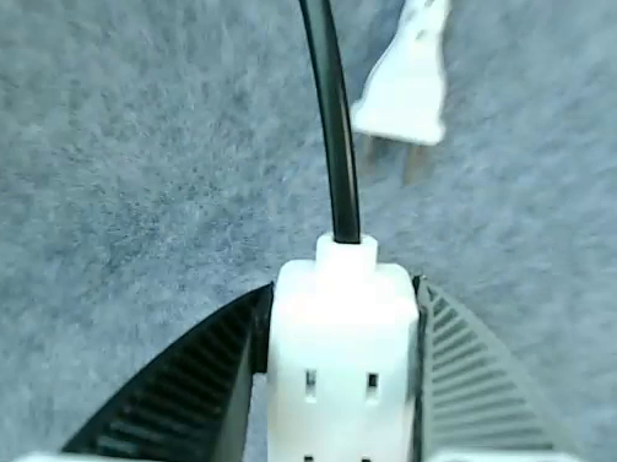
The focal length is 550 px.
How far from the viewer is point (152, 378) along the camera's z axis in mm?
97

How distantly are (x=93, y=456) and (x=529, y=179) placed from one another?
0.128 metres

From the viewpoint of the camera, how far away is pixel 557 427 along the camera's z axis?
0.085 metres

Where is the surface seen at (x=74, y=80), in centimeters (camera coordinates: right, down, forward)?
(-6.3, -4.0, 15.0)

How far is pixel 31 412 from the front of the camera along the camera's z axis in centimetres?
20.6

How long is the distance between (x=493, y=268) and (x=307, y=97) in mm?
77

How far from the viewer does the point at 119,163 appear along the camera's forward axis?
16.0 centimetres

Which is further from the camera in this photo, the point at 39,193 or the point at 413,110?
the point at 39,193

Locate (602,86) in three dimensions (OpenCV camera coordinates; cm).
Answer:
(7.6, -3.7, 14.2)

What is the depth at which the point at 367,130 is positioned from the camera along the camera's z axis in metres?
0.137

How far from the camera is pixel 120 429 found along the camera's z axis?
0.283 feet

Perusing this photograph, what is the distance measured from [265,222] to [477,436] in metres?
0.096

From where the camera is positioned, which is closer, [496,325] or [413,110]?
[413,110]

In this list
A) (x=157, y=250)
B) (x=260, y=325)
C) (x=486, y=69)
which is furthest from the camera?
(x=157, y=250)

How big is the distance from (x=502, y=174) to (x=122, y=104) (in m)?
0.107

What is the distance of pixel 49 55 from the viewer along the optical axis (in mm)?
147

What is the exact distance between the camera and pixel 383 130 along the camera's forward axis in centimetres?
13.7
